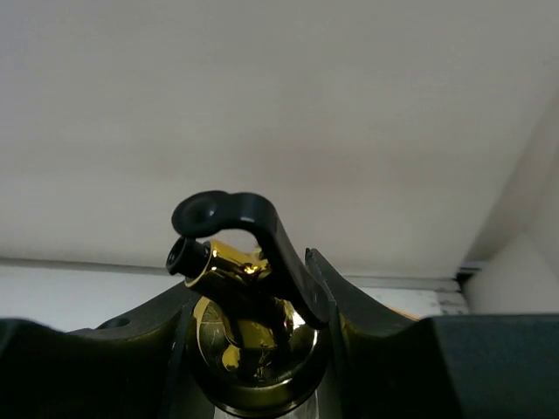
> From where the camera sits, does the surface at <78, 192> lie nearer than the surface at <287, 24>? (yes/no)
No.
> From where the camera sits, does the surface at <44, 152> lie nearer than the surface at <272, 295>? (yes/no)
No.
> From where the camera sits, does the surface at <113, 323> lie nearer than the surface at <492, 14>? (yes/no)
Yes.
